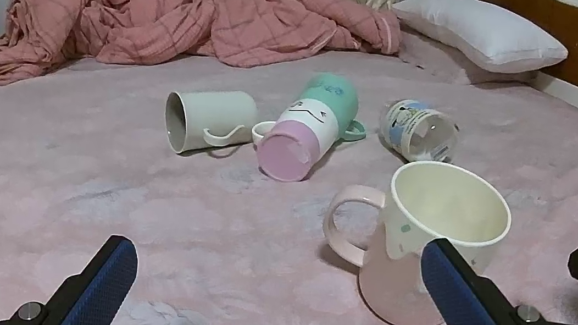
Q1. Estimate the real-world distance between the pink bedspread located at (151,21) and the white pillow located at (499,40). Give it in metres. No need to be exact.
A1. Around 1.07 metres, point to point.

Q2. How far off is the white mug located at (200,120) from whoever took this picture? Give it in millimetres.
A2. About 416 millimetres.

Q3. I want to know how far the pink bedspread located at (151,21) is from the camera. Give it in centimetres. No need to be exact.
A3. Looks like 99 centimetres.

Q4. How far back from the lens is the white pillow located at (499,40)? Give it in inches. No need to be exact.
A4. Approximately 31 inches.

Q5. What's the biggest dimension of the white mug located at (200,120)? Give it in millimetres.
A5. 131 millimetres, roughly.

